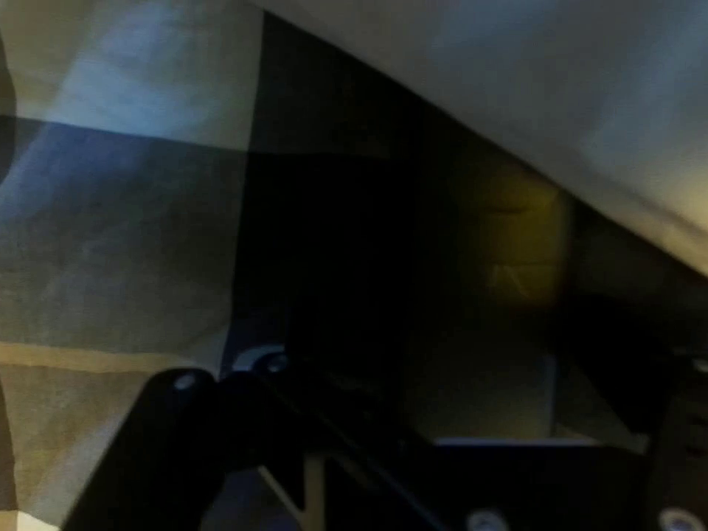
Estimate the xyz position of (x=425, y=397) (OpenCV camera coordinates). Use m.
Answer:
(0.021, 0.039, 0.160)

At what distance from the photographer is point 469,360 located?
0.154 meters

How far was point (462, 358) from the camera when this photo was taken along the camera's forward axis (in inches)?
6.07

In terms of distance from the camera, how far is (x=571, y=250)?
14.9cm

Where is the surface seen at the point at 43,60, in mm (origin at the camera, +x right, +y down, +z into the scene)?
(-85, -56, 147)

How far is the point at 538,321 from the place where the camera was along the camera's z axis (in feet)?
0.493

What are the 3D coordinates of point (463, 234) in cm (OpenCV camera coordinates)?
(2.9, -0.8, 14.4)

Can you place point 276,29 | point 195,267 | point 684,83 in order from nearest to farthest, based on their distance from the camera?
point 684,83 < point 276,29 < point 195,267

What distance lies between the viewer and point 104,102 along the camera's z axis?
0.487 ft

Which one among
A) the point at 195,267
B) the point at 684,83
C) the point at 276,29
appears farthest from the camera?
the point at 195,267

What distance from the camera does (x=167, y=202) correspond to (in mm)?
156

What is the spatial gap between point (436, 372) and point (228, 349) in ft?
0.214

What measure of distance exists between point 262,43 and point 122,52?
1.52 inches

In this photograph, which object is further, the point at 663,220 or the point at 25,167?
the point at 25,167

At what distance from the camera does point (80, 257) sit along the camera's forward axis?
0.536 feet

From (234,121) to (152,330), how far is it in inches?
2.82

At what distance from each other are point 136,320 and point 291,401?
0.285ft

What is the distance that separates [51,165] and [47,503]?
0.431 feet

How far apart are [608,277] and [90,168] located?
0.491 ft

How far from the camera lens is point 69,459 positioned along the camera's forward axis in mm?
194

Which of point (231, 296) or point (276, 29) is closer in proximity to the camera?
point (276, 29)

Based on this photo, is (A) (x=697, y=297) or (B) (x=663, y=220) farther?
(A) (x=697, y=297)

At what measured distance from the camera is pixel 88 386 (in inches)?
7.13
